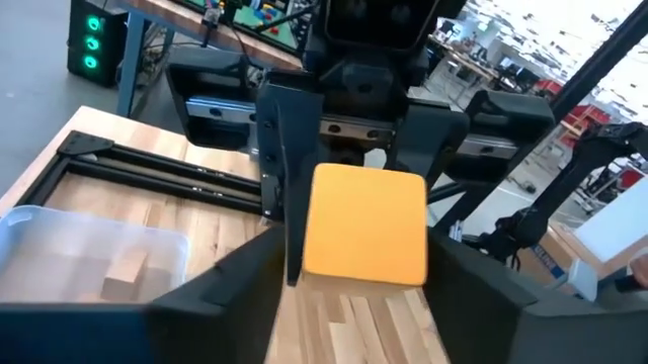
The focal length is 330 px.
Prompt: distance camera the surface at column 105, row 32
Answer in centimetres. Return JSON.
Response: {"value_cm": 199.5}

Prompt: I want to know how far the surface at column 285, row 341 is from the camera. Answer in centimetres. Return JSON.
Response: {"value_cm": 44.8}

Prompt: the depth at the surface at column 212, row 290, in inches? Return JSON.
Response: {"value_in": 2.5}

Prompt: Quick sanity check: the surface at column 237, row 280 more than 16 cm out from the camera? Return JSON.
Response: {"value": false}

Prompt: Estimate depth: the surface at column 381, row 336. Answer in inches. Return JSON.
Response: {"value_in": 20.9}

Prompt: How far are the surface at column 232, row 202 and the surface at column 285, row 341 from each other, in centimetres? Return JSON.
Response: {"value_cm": 25.9}

